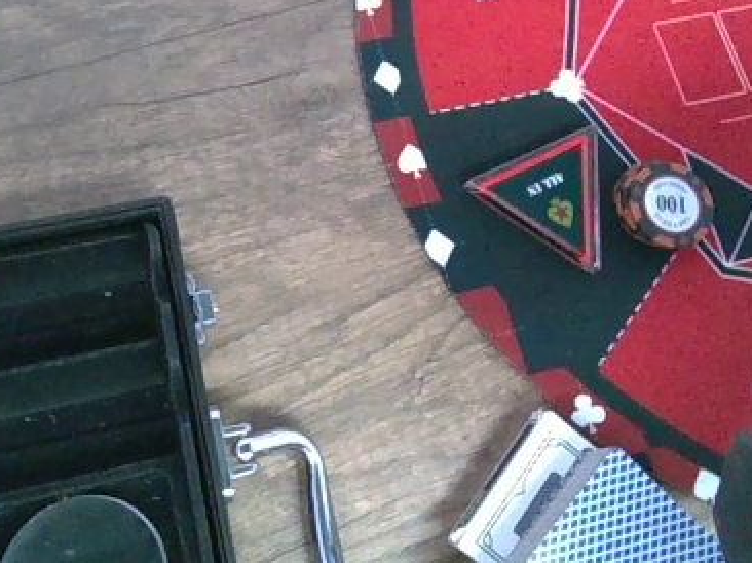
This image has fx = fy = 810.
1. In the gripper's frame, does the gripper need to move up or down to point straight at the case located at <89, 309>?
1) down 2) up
1
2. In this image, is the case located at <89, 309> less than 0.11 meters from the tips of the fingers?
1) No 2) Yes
1
